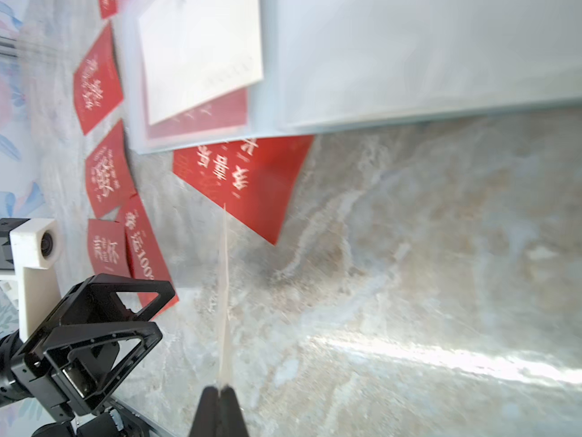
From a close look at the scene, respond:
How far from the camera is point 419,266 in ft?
0.609

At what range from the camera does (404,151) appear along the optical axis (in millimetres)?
184

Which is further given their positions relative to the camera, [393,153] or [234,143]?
[234,143]

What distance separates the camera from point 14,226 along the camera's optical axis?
186mm

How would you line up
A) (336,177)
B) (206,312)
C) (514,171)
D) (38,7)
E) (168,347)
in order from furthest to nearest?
1. (38,7)
2. (168,347)
3. (206,312)
4. (336,177)
5. (514,171)

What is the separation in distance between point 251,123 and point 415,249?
126 millimetres

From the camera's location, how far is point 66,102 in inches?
17.35

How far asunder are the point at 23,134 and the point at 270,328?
2.573 ft

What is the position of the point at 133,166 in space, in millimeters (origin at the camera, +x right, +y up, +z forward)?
(-196, 61, 344)

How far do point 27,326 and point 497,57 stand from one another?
317mm

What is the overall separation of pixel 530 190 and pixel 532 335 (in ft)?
0.204

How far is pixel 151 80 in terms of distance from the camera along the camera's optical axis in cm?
27.2

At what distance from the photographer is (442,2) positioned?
0.498 ft

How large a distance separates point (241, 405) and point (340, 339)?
13.4cm

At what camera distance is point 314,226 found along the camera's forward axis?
0.217 meters

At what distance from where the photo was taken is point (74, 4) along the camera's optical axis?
38.6 centimetres

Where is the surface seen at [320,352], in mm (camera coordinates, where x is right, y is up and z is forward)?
(19, -91, 226)

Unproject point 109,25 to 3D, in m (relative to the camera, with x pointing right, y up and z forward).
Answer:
(-0.223, 0.222, 0.339)

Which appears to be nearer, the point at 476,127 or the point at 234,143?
the point at 476,127

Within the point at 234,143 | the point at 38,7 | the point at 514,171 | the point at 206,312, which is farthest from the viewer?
the point at 38,7

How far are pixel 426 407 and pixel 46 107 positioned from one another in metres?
0.696

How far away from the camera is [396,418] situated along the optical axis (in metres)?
0.201

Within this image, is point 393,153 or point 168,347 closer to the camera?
point 393,153
